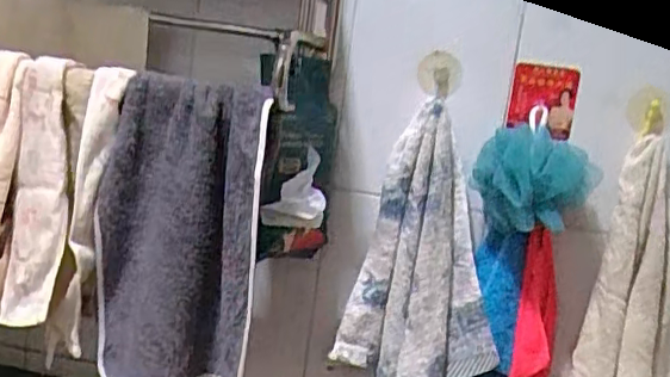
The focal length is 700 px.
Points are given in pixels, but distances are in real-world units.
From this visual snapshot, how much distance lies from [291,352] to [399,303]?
20.7 cm

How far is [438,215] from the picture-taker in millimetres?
806

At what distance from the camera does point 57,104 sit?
69.0 cm

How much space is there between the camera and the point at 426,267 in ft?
2.626

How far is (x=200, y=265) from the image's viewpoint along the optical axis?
28.35 inches

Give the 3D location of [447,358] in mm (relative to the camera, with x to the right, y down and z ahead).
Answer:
(131, 198, 816)

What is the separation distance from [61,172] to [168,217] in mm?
113

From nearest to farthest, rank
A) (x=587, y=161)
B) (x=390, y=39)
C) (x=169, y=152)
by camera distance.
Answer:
1. (x=169, y=152)
2. (x=587, y=161)
3. (x=390, y=39)

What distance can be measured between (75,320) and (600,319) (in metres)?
0.585

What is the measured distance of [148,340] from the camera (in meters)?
0.728

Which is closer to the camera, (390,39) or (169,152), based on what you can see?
(169,152)

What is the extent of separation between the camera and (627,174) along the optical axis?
31.18 inches

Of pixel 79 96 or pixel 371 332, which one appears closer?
pixel 79 96

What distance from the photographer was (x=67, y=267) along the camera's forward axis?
0.739 meters

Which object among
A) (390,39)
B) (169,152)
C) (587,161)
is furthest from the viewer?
(390,39)

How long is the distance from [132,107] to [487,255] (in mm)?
433

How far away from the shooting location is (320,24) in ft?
2.663

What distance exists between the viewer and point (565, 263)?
2.878 feet

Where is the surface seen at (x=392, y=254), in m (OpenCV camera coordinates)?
(0.067, 0.076, 0.807)

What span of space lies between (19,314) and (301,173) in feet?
1.073

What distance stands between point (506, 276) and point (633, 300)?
5.53 inches

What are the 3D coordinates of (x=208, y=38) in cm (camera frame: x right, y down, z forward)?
(-14.8, -17.4, 81.3)

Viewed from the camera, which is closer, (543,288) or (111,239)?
(111,239)
